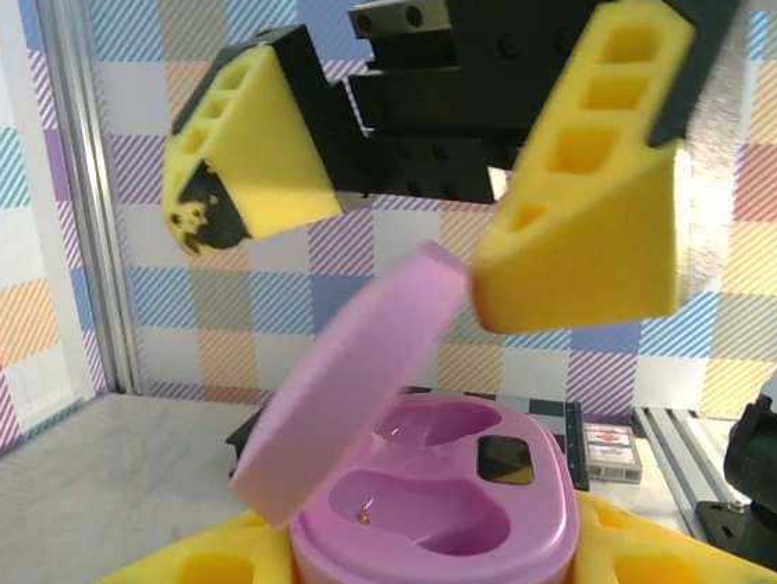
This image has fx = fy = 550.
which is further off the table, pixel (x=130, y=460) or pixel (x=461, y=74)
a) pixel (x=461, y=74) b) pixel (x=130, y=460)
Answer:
a
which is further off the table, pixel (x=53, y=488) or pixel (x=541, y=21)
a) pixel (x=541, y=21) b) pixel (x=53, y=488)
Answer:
a
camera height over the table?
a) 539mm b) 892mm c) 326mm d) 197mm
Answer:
c
